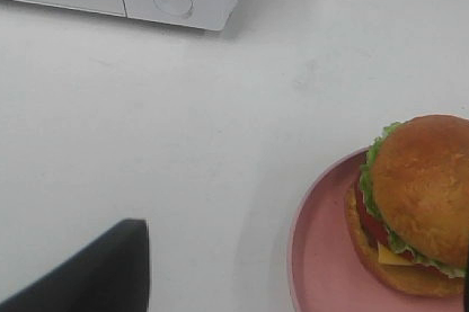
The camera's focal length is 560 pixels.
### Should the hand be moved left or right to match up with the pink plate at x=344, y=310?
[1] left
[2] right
[2]

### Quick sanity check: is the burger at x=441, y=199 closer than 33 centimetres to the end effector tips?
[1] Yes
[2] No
[1]

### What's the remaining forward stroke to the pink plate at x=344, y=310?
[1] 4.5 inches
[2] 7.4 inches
[2]

